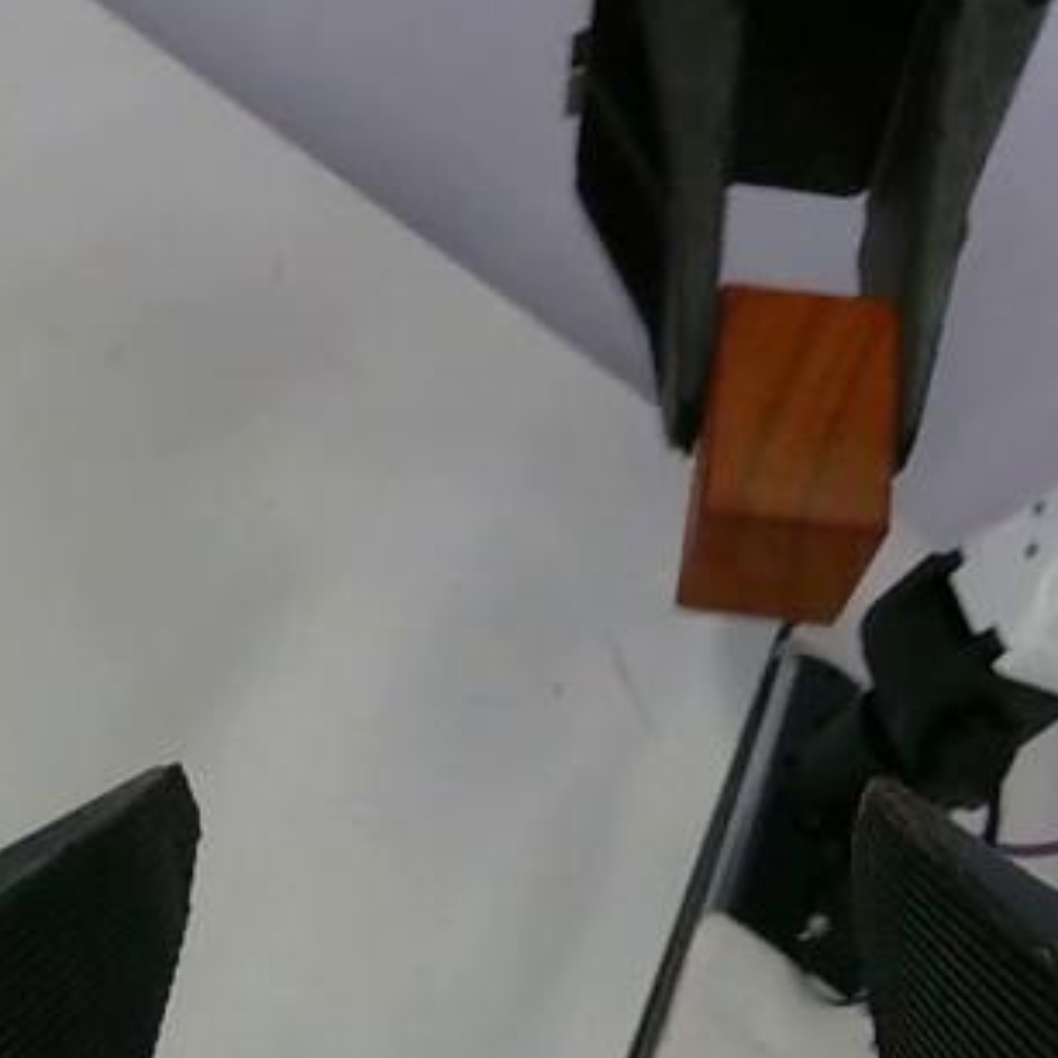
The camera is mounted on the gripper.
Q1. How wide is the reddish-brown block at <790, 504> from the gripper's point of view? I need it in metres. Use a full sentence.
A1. The reddish-brown block at <790, 504> has a width of 0.030 metres.

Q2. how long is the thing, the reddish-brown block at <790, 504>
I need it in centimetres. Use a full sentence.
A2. At its longest, the reddish-brown block at <790, 504> measures roughly 5.2 centimetres.

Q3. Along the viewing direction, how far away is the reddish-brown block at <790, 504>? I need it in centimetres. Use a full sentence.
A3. From the viewpoint of this photo, the reddish-brown block at <790, 504> is 20.5 centimetres away.

